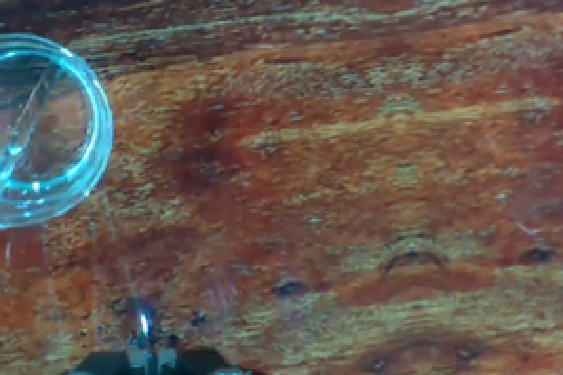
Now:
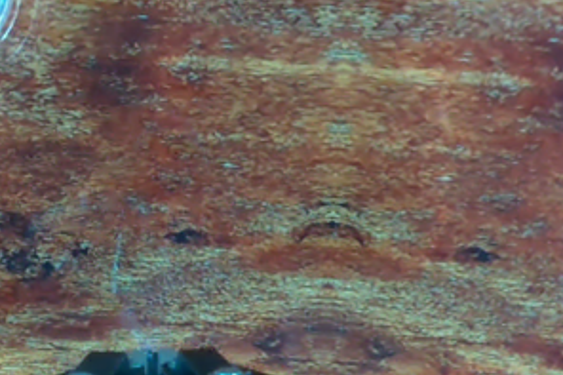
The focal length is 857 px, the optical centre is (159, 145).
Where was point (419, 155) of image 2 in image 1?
[476, 180]
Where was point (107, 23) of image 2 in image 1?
[188, 118]
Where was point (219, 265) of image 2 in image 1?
[321, 307]
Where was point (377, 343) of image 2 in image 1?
[465, 346]
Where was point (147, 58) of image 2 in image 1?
[228, 141]
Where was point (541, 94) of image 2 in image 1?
out of view
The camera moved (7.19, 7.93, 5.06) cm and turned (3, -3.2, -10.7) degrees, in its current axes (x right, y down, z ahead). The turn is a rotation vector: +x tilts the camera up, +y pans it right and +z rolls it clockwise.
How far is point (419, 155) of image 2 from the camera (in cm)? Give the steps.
In image 1: (476, 180)
Lens distortion: small
Without the rotation = (476, 180) rotated by (-3, 3.2, 10.7) degrees = (517, 291)
Disparity in y = 291 - 155 = 136 px
Pixels from centre = 291 - 145 = 146 px
Depth = (focal length * move down - pixels from centre * move ahead) / disparity = (857 * 7.93 - 146 * 5.06) / 136 = (6796.01 - 738.76) / 136 = 6057.25 / 136 = 44.5 cm
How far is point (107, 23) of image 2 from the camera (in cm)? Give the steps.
In image 1: (188, 118)
Lens distortion: small
Without the rotation = (188, 118) rotated by (-3, 3.2, 10.7) degrees = (236, 173)
Disparity in y = 173 - 23 = 150 px
Pixels from centre = 173 - 145 = 28 px
Depth = (focal length * move down - pixels from centre * move ahead) / disparity = (857 * 7.93 - 28 * 5.06) / 150 = (6796.01 - 141.68) / 150 = 6654.33 / 150 = 44.4 cm
